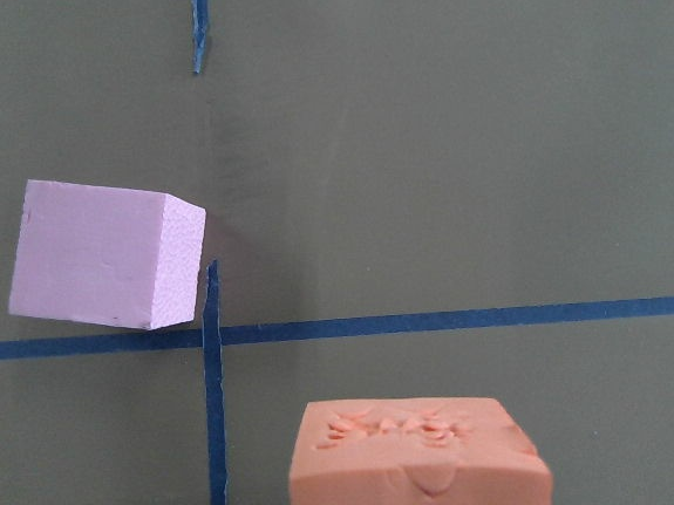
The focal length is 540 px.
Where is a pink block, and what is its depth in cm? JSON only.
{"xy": [103, 253], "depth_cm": 23.5}
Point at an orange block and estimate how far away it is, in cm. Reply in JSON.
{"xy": [420, 452], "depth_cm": 13.1}
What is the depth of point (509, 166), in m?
0.301
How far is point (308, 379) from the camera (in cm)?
28.8
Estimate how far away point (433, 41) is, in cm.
30.7
